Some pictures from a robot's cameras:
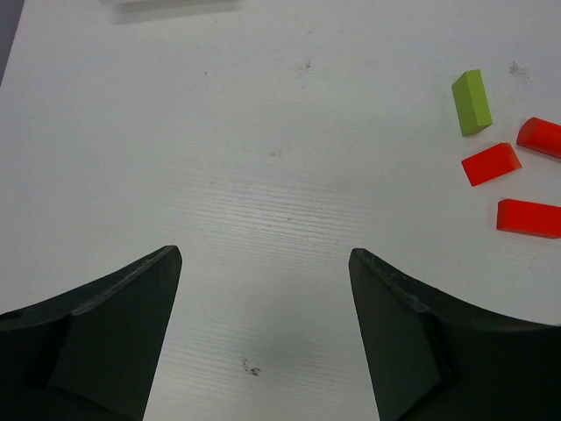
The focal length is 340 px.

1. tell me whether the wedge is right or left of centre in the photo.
Right.
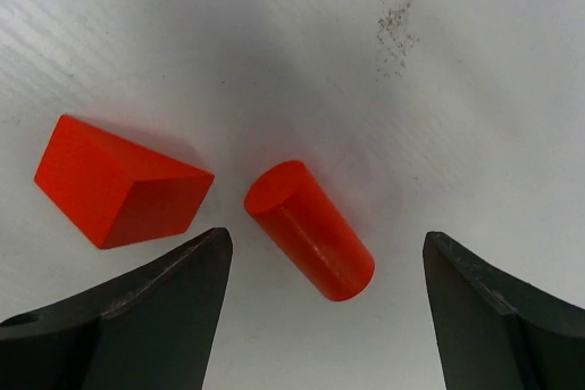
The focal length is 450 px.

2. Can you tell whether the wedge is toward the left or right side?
Left.
